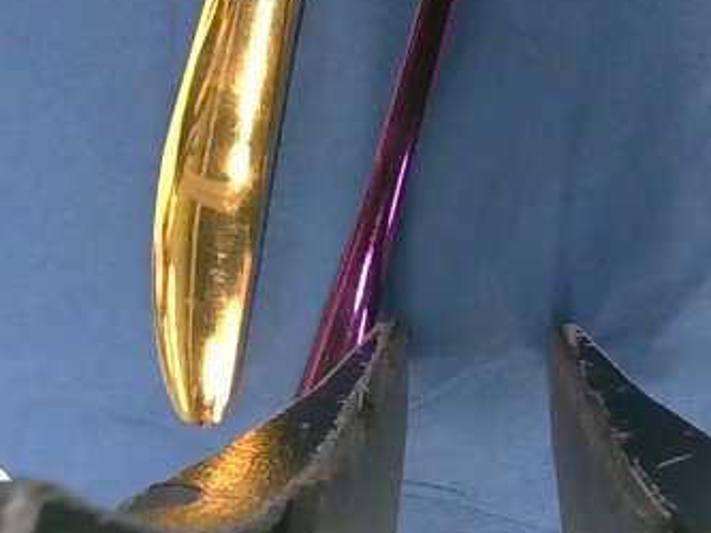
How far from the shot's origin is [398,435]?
0.129 meters

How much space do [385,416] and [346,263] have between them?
3.7 centimetres

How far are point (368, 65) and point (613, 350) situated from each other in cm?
6.6

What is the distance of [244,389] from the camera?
168 millimetres

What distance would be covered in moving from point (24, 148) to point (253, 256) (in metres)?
0.042

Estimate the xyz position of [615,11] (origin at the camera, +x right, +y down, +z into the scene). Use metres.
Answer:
(0.036, -0.036, 0.113)

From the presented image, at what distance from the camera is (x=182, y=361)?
162 millimetres

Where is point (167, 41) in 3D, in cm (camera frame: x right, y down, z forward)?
(-2.8, -3.4, 13.1)

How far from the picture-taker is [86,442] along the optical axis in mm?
188

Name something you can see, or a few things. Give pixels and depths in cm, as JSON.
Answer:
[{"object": "napkin", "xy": [709, 47], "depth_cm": 11.2}, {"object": "purple handle", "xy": [432, 28], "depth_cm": 11.9}, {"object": "gold utensil", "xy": [240, 47], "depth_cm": 12.5}]

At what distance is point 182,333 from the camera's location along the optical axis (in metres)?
0.158

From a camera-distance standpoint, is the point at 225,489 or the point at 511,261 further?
the point at 511,261

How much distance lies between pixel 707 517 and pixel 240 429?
12.1cm

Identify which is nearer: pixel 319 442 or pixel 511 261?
pixel 319 442

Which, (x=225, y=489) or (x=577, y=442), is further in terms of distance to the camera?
(x=577, y=442)

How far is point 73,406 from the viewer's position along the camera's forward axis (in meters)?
0.182

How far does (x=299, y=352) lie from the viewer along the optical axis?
16.0cm

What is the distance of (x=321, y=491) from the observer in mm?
79
